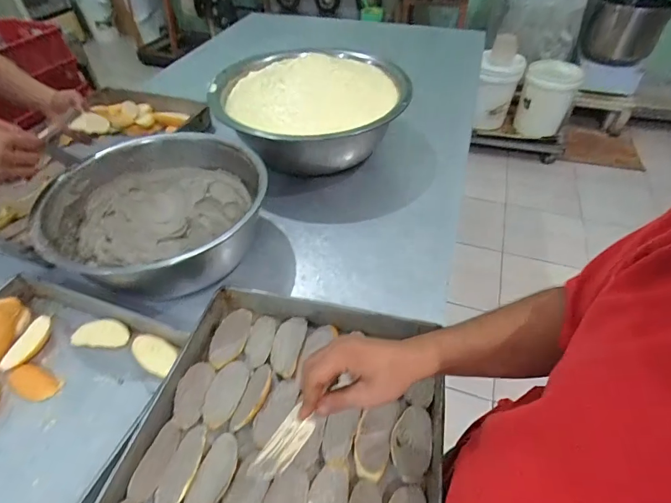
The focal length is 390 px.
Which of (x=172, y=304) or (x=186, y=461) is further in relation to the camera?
(x=172, y=304)

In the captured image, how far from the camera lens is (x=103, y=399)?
0.56 m

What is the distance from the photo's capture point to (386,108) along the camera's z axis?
995 millimetres

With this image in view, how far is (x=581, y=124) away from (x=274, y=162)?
2113 millimetres

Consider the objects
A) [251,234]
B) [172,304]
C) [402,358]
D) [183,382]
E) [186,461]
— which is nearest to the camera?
[402,358]

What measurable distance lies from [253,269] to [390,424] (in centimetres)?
36.7

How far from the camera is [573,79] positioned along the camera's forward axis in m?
2.14

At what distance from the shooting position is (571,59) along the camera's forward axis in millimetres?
2127

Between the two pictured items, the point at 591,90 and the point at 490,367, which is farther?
the point at 591,90

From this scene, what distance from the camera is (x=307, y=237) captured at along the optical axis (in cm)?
79.1

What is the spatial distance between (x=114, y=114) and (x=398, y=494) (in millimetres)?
1120

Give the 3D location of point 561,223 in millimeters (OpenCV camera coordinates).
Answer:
(1151, -142, 1974)

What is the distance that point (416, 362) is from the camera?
40.7 centimetres

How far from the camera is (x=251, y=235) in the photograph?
0.78m

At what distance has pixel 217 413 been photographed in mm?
537

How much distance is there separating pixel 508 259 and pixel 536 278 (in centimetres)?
14.6

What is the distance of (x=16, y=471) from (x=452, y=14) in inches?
112.64

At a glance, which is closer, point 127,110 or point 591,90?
point 127,110

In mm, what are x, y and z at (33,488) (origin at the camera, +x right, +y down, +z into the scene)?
(-378, 297, 484)

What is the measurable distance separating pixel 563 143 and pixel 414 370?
2285mm

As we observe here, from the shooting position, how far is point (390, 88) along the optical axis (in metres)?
0.98

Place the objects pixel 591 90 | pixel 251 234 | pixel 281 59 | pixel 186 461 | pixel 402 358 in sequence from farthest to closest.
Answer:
1. pixel 591 90
2. pixel 281 59
3. pixel 251 234
4. pixel 186 461
5. pixel 402 358

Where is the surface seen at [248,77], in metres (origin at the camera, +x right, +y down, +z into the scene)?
(-0.221, -0.439, 0.978)
